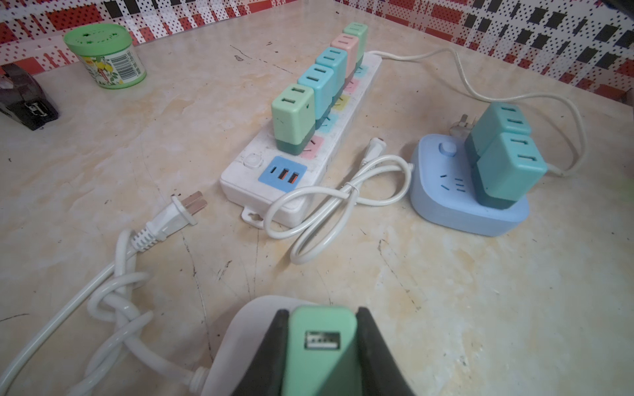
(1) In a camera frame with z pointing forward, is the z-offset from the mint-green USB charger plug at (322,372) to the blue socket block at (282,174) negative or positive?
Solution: positive
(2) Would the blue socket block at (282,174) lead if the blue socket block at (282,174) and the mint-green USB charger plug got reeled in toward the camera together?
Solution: no
